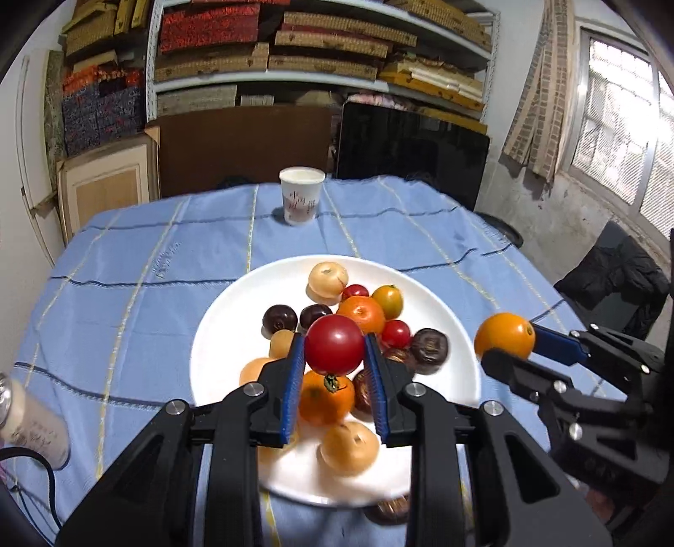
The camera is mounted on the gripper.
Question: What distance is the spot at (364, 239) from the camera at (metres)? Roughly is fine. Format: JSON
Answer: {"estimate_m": 0.42}

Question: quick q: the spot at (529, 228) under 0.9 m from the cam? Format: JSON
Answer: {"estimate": false}

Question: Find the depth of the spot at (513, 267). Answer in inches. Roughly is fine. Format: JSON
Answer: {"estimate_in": 16}

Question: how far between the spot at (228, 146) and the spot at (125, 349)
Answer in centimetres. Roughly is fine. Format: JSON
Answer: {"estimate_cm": 108}

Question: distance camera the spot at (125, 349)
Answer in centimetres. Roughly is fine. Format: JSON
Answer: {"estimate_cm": 20}

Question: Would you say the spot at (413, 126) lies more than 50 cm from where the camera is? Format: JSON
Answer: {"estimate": true}

